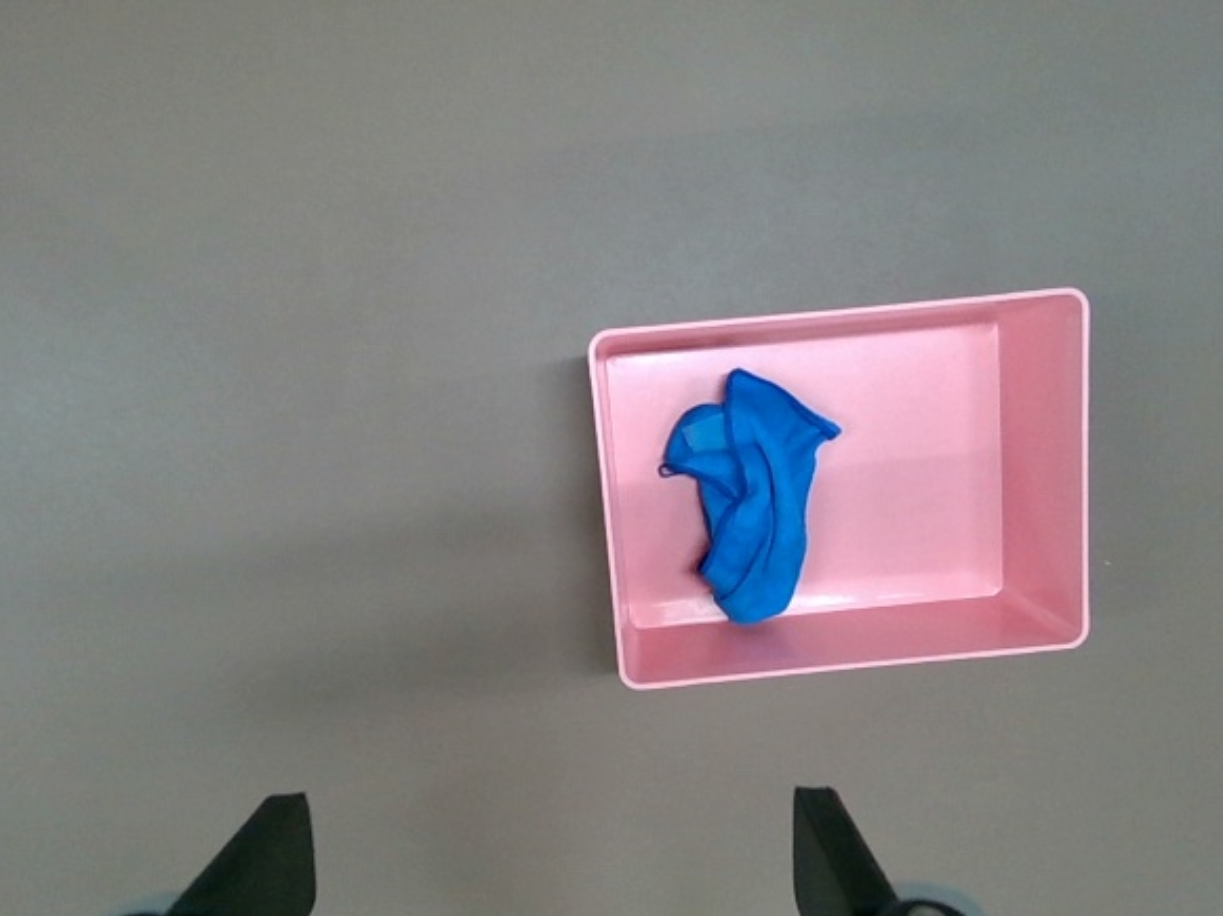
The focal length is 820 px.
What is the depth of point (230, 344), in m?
0.612
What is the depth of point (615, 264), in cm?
60.1
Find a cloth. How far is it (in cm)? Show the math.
Position in the image: (754, 495)
Edge pixels: (711, 587), (769, 381)
Size in pixels = √((769 − 711)² + (587 − 381)²) = 214 px
Physical size ≈ 16.1 cm
Depth = focal length × physical size / size in pixels = 820 × 16.1 / 214 = 61.7 cm
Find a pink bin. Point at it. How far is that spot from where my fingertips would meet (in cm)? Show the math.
Where the fingertips would meet: at (553, 805), depth ≈ 16.4 cm
Pink bin: at (834, 316), depth ≈ 52.4 cm
Forward = object depth − fingertip depth = 52.4 − 16.4 = 36.0 cm
Right of the fingertips ≈ 15.7 cm
Down from the fingertips ≈ -18.3 cm
Total distance = √(forward² + right² + down²) = √(36.0² + 15.7² + (-18.3)²) = 43.3 cm
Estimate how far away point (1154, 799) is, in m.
0.671
